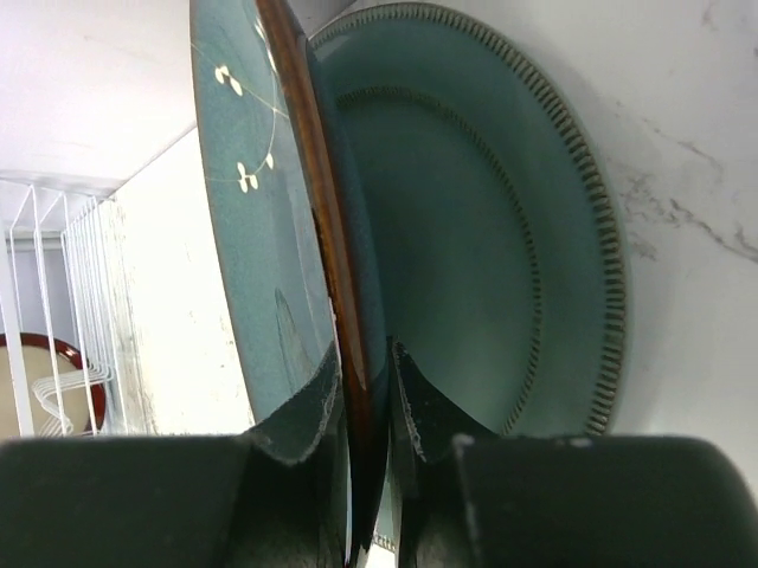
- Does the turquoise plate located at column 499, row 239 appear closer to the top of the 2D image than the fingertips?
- Yes
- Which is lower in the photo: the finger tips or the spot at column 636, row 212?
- The finger tips
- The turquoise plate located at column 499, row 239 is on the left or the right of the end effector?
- Right
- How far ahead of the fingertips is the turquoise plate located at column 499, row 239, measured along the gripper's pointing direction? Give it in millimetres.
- 40 mm
